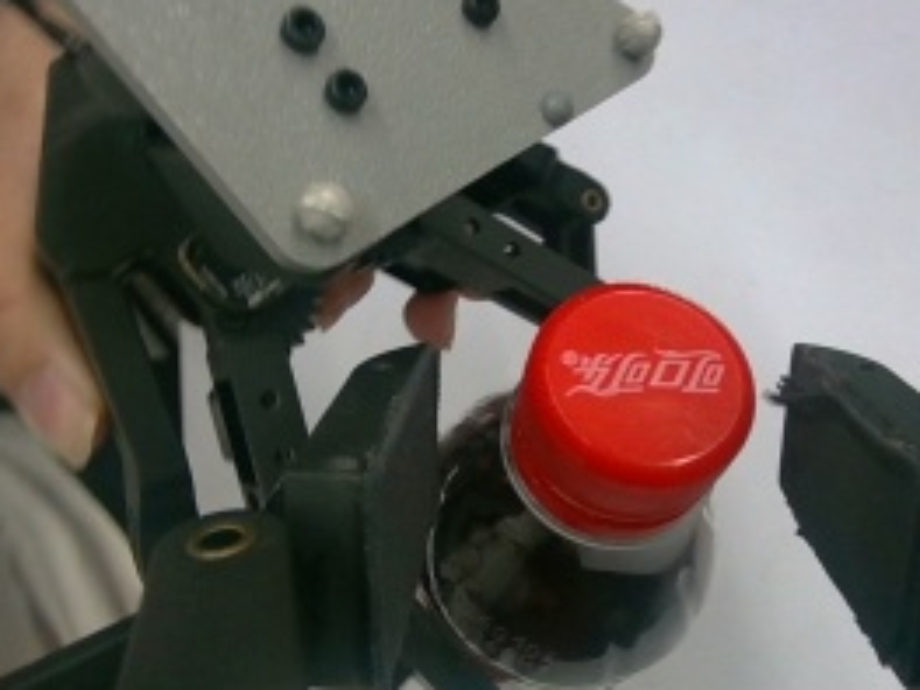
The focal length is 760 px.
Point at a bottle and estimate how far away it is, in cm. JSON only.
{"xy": [585, 457], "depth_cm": 9.8}
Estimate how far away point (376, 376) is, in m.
0.088
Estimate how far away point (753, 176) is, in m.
0.408
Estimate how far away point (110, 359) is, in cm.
11.7
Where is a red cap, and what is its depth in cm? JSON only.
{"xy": [631, 422], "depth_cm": 10.0}
